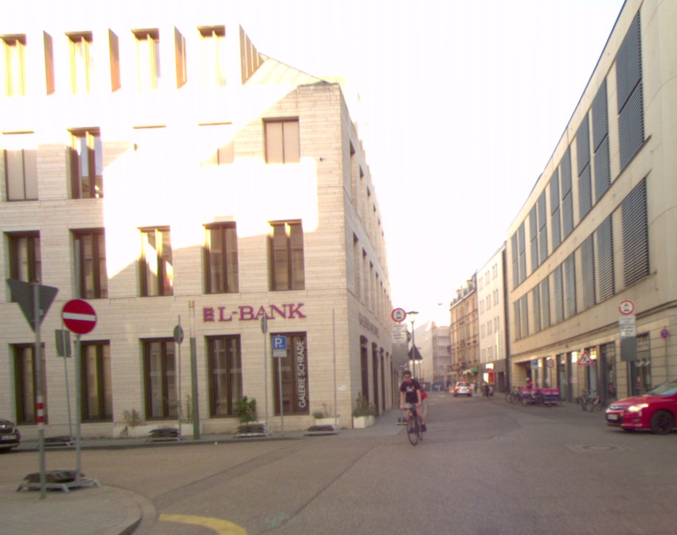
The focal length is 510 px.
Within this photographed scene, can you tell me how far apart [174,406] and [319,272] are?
330 inches

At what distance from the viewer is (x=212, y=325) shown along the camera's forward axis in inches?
776

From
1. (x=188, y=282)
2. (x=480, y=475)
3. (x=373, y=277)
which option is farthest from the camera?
(x=373, y=277)

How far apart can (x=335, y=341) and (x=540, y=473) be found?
12181 mm

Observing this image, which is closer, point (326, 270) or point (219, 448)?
point (219, 448)

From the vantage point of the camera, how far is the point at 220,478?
9643 mm

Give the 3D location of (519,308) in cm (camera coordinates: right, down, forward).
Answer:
(1812, 371, 4939)

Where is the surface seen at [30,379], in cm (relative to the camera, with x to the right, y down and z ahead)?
(-1103, 429, 2112)

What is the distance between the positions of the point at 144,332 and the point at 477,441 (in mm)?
13718

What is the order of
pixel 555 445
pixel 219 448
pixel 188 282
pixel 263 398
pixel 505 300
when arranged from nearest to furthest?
pixel 555 445
pixel 219 448
pixel 263 398
pixel 188 282
pixel 505 300

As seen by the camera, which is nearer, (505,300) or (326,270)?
(326,270)

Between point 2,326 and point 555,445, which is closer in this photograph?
point 555,445

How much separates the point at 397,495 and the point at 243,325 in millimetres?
13228

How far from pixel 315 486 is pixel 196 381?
400 inches

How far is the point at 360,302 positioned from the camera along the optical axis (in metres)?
21.5

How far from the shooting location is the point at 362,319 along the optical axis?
21513 mm

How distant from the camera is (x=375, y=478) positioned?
8.34m

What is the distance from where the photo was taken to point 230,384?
1952cm

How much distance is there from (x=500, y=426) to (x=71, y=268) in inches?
649

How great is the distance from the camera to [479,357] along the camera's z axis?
227 ft

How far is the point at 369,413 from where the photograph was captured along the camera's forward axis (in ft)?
59.5

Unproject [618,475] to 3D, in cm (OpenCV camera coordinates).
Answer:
(394, 285, 625)

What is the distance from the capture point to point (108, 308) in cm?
2062
